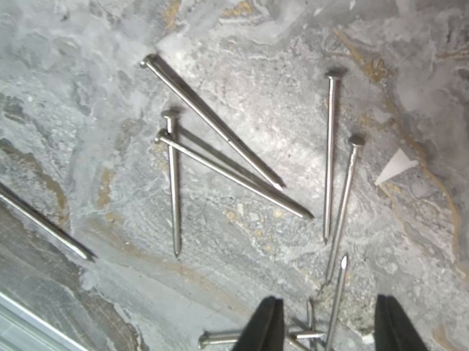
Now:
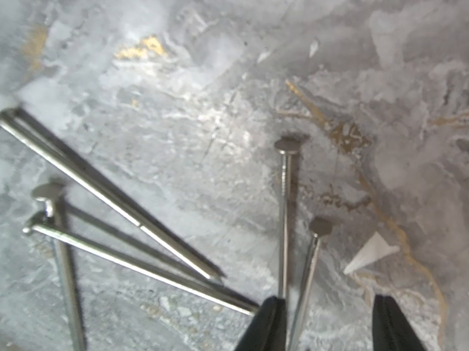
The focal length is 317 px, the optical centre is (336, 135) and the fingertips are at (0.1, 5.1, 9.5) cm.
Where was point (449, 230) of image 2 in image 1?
[456, 146]
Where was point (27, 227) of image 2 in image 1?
[153, 141]
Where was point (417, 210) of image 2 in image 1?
[430, 129]
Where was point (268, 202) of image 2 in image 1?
[319, 123]
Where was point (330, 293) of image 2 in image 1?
[364, 202]
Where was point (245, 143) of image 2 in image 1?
[304, 76]
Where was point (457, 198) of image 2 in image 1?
[462, 118]
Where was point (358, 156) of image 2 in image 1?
[384, 85]
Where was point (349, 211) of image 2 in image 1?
[378, 130]
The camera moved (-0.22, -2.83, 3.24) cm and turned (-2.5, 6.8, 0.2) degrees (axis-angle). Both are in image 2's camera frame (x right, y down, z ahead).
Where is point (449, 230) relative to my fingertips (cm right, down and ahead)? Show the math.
Same point in image 1: (456, 146)
Lens distortion: small
With the camera's turn undone = (456, 146) rotated by (2.5, -6.8, -0.2) degrees = (415, 132)
Parallax in y = 132 - 230 = -98 px
Pixels from centre = 132 - 135 = -3 px
Depth = (focal length * move down - pixels from centre * move ahead) / parallax = (317 * (-2.83) - (-3) * 3.24) / (-98) = (-897.11 - (-9.72)) / (-98) = -887.39 / (-98) = 9.1 cm
Right of the camera ≈ 3.2 cm
Down from the camera ≈ 2.5 cm
Offset = (right, down, depth) - fingertips = (3.2, 2.5, 9.1) - (0.1, 5.1, 9.5) = (3.1, -2.6, -0.4) cm
Would the fingertips close on that exact spot? no
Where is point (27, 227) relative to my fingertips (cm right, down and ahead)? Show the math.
Same point in image 1: (153, 141)
Lens distortion: small
With the camera's turn undone = (153, 141) rotated by (2.5, -6.8, -0.2) degrees = (99, 128)
Parallax in y = 128 - 227 = -99 px
Pixels from centre = 128 - 135 = -7 px
Depth = (focal length * move down - pixels from centre * move ahead) / parallax = (317 * (-2.83) - (-7) * 3.24) / (-99) = (-897.11 - (-22.68)) / (-99) = -874.43 / (-99) = 8.8 cm
Right of the camera ≈ -8.6 cm
Down from the camera ≈ 2.4 cm
Offset = (right, down, depth) - fingertips = (-8.6, 2.4, 8.8) - (0.1, 5.1, 9.5) = (-8.7, -2.7, -0.7) cm
Would the fingertips close on that exact spot? no
